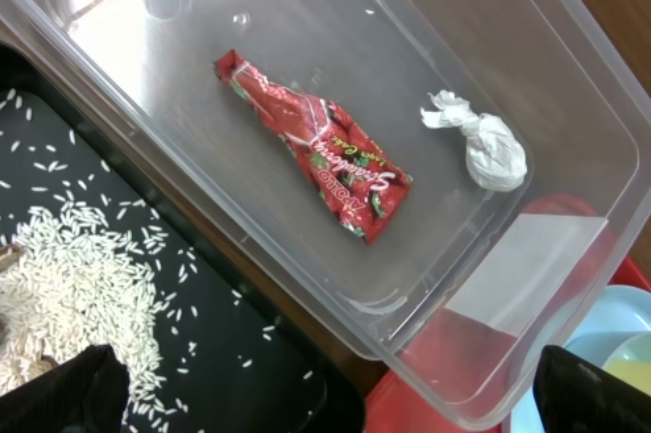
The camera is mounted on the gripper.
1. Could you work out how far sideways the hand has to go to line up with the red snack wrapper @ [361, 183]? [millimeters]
19 mm to the right.
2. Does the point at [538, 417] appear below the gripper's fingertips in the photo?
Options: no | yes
yes
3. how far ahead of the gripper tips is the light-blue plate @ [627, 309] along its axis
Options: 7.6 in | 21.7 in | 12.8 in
7.6 in
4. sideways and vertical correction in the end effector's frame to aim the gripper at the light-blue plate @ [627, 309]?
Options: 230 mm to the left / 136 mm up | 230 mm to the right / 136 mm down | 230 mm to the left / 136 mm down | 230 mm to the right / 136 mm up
230 mm to the right / 136 mm down
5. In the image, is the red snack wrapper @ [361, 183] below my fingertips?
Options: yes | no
no
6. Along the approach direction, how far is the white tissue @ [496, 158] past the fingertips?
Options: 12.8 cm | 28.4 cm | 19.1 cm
19.1 cm
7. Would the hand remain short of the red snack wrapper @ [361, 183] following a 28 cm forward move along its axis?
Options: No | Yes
No
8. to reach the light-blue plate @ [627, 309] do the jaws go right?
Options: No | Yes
Yes
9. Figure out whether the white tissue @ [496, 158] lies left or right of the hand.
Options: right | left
right
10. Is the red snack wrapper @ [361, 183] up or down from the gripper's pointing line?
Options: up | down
down
